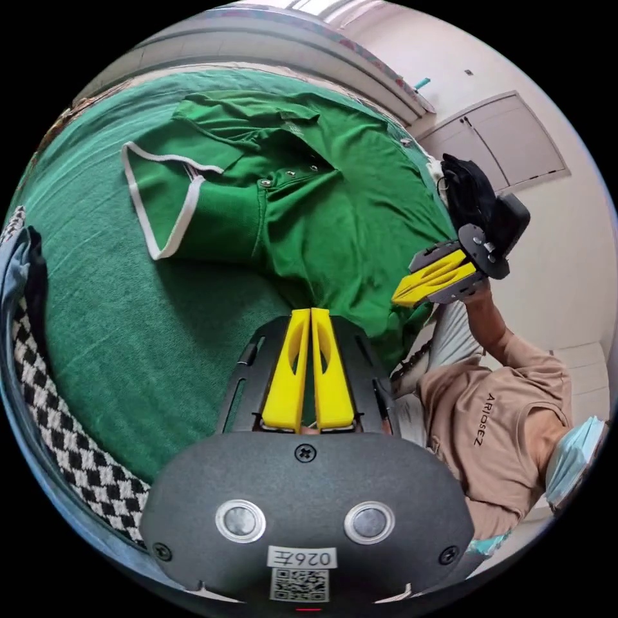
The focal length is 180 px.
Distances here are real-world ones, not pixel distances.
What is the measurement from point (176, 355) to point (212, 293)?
2.69 inches

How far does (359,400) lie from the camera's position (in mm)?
68

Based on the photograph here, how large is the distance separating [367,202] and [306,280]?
0.796 ft

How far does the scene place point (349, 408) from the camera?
0.215ft

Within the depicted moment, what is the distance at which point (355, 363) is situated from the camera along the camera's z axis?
8.3 centimetres

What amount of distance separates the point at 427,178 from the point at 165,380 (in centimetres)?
108.1

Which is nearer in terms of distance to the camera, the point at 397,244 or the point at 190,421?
the point at 190,421

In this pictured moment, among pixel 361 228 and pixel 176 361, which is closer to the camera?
pixel 176 361

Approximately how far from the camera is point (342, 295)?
0.789 feet

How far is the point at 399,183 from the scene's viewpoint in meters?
0.415

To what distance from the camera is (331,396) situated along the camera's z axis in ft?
0.229

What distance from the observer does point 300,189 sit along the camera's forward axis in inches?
8.70

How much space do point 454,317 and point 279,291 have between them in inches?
26.86

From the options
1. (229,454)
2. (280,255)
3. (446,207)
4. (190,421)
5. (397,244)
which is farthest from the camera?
(446,207)

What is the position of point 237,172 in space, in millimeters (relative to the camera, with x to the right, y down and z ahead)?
(-94, -180, 179)

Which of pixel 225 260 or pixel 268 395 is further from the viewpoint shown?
pixel 225 260

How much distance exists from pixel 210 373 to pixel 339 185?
33.8 centimetres

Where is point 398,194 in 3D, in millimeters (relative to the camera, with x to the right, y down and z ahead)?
(240, -327, 398)

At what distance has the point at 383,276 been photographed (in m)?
0.292

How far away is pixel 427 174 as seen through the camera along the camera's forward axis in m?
0.633

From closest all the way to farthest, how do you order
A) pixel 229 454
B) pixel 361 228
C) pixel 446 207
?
pixel 229 454
pixel 361 228
pixel 446 207

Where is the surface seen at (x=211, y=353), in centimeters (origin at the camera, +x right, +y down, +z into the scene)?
(-9.4, 3.7, 15.3)

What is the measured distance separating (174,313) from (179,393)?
2.95 inches
